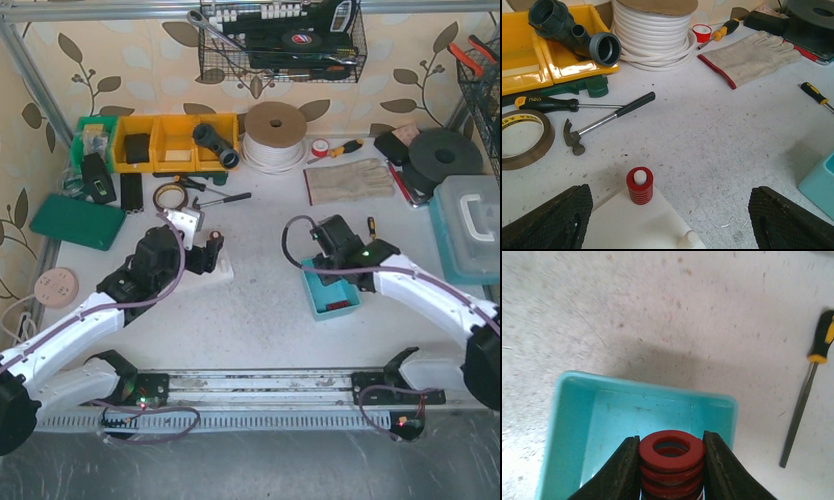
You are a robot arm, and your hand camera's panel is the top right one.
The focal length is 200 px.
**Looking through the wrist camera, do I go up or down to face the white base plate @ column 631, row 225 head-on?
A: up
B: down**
B

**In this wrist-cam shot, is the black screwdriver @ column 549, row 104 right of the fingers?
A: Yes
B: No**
B

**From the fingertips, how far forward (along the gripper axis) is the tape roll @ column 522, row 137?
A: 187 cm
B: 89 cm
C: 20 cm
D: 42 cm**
C

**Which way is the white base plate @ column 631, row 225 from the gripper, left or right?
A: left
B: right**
A

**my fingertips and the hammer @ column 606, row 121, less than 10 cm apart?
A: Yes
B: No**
B

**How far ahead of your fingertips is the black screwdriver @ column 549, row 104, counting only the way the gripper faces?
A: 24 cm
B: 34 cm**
A

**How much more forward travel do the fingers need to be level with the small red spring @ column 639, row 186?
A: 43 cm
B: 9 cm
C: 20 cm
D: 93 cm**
B

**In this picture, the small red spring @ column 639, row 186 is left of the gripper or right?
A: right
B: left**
B

